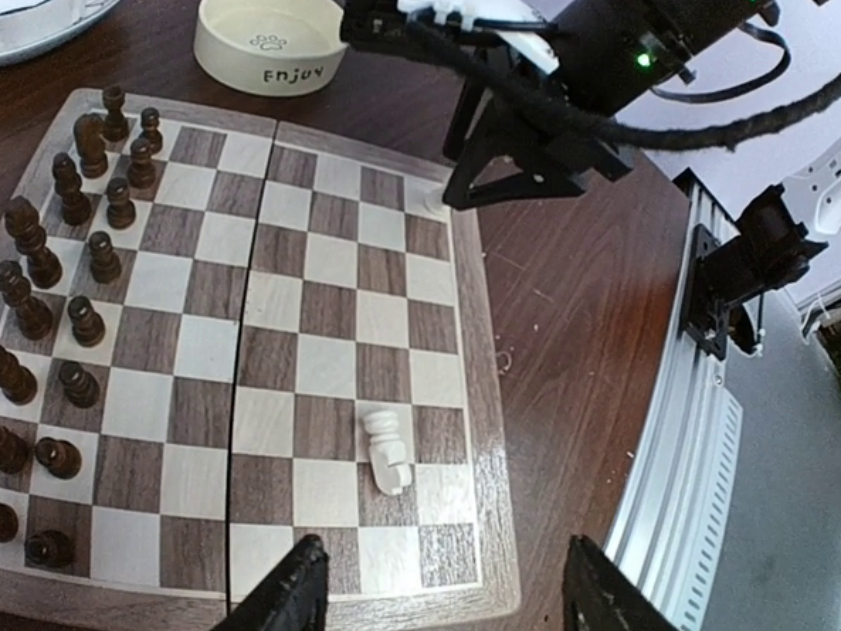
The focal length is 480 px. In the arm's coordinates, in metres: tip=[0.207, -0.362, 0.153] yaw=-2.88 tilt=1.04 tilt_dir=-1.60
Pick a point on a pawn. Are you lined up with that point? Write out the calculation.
Pawn: at (87, 321)
Going straight down, the gripper lands at: (328, 562)
Gap right in the picture ≈ -0.121 m
Gap up in the picture ≈ 0.076 m
Picture right, in the arm's axes = (cos(yaw), sin(yaw)) = (cos(-2.88), sin(-2.88)) = (-0.966, -0.259)
Picture up, in the arm's axes = (-sin(yaw), cos(yaw)) = (0.259, -0.966)
Move = gap right × picture right + gap up × picture up = -0.121 × (-0.966, -0.259) + 0.076 × (0.259, -0.966) = (0.137, -0.042) m
Goal = tip + move = (0.207, -0.362) + (0.137, -0.042) = (0.344, -0.404) m
Length of the move = √(0.137² + (-0.042)²) = 0.143 m
Lined up (within 0.02 m)? 0.143 ≥ 0.02, so no
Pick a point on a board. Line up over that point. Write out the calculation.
Board: at (292, 298)
Going straight down, the gripper lands at: (328, 562)
Gap right in the picture ≈ -0.032 m
Gap up in the picture ≈ 0.124 m
Picture right, in the arm's axes = (cos(yaw), sin(yaw)) = (cos(-2.88), sin(-2.88)) = (-0.966, -0.259)
Picture up, in the arm's axes = (-sin(yaw), cos(yaw)) = (0.259, -0.966)
Move = gap right × picture right + gap up × picture up = -0.032 × (-0.966, -0.259) + 0.124 × (0.259, -0.966) = (0.063, -0.111) m
Goal = tip + move = (0.207, -0.362) + (0.063, -0.111) = (0.270, -0.473) m
Length of the move = √(0.063² + (-0.111)²) = 0.128 m
Lined up to begin with (within 0.02 m)? 0.128 ≥ 0.02, so no
